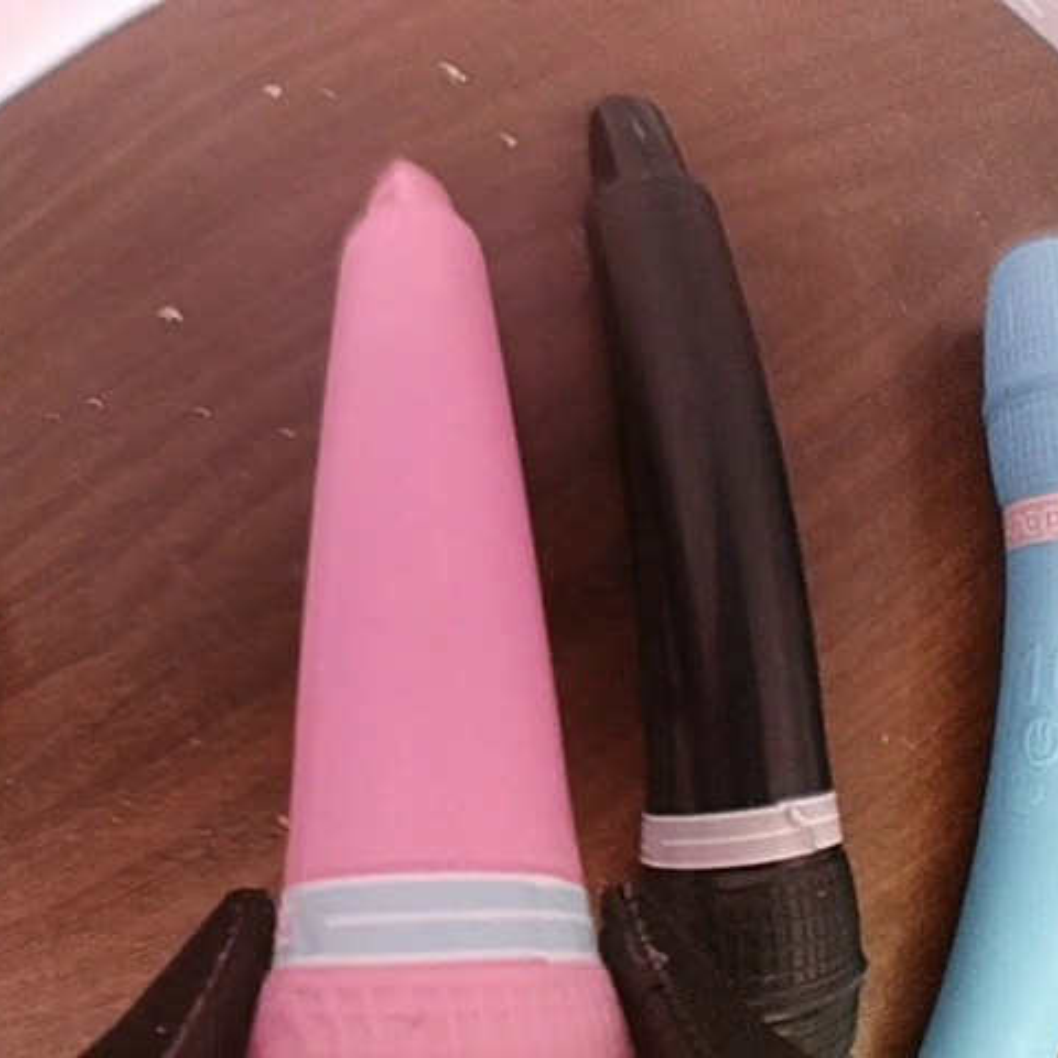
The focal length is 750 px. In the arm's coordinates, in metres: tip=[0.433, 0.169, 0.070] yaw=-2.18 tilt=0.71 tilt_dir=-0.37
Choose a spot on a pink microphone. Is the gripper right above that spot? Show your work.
Pink microphone: pixel (435, 937)
Spot straight below the gripper: (434, 924)
Gap right in the picture ~ 0.002 m
Gap up in the picture ~ 0.002 m
Picture right, in the arm's axes = (cos(yaw), sin(yaw)) = (cos(-2.18), sin(-2.18)) = (-0.572, -0.820)
Picture up, in the arm's axes = (-sin(yaw), cos(yaw)) = (0.820, -0.572)
Move = gap right * picture right + gap up * picture up = 0.002 * (-0.572, -0.820) + 0.002 * (0.820, -0.572) = (0.000, -0.003) m
Goal = tip + move = (0.433, 0.169) + (0.000, -0.003) = (0.433, 0.166) m
Distance to move = sqrt(0.000**2 + (-0.003)**2) = 0.003 m
Lined up (within 0.02 m)? 0.003 < 0.02, so yes
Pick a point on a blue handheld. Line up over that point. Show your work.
Blue handheld: pixel (1052, 743)
Spot straight below the gripper: (434, 924)
Gap right in the picture ~ 0.115 m
Gap up in the picture ~ 0.013 m
Picture right, in the arm's axes = (cos(yaw), sin(yaw)) = (cos(-2.18), sin(-2.18)) = (-0.572, -0.820)
Picture up, in the arm's axes = (-sin(yaw), cos(yaw)) = (0.820, -0.572)
Move = gap right * picture right + gap up * picture up = 0.115 * (-0.572, -0.820) + 0.013 * (0.820, -0.572) = (-0.055, -0.102) m
Goal = tip + move = (0.433, 0.169) + (-0.055, -0.102) = (0.378, 0.067) m
Distance to move = sqrt((-0.055)**2 + (-0.102)**2) = 0.116 m
Lined up to begin with (within 0.02 m)? 0.116 >= 0.02, so no
